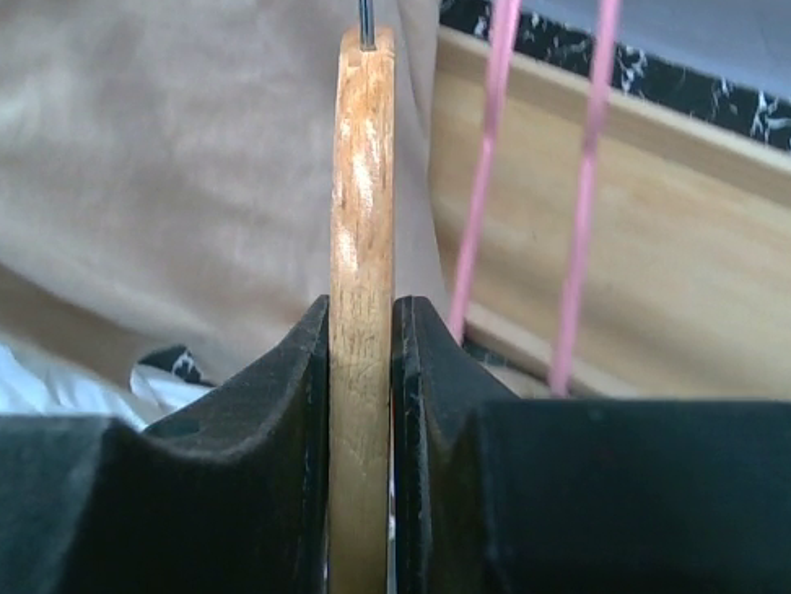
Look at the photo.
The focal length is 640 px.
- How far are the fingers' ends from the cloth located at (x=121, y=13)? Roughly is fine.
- 0.18 meters
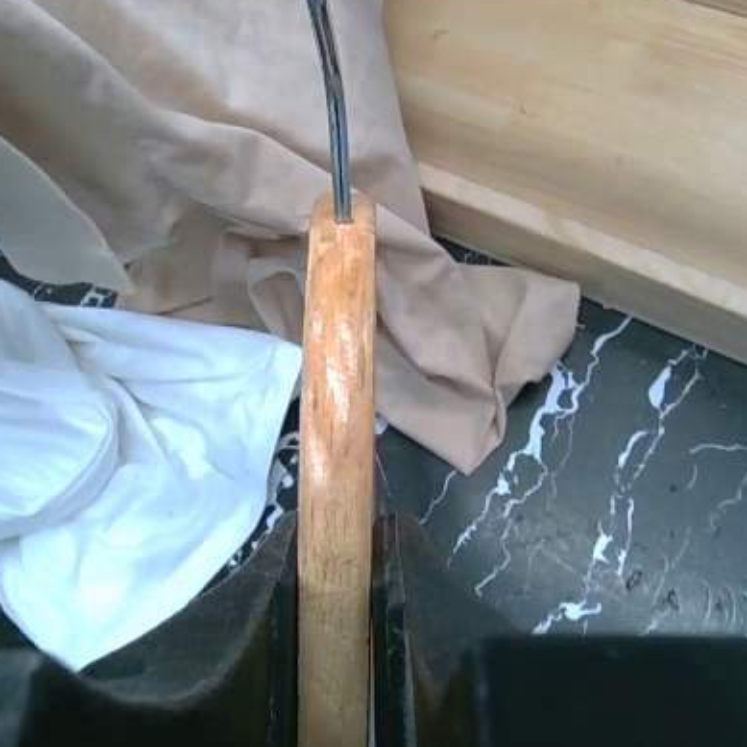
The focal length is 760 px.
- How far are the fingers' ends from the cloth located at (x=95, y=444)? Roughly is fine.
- 0.35 meters
